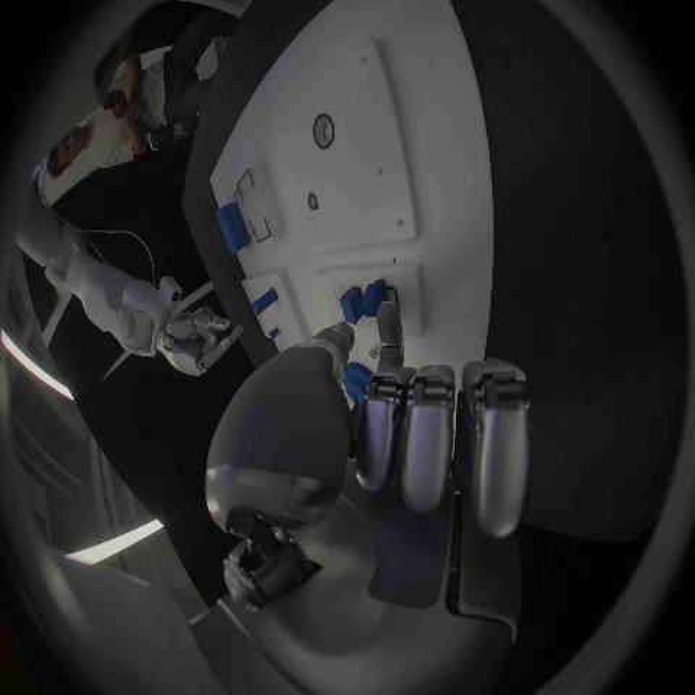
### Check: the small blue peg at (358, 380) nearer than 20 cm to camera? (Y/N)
N

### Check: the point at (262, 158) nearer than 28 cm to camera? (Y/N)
Y

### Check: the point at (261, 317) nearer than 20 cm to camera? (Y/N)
N

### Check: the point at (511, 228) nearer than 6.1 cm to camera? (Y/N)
N

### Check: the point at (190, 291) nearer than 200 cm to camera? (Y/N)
Y

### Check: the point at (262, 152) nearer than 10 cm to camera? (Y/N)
N

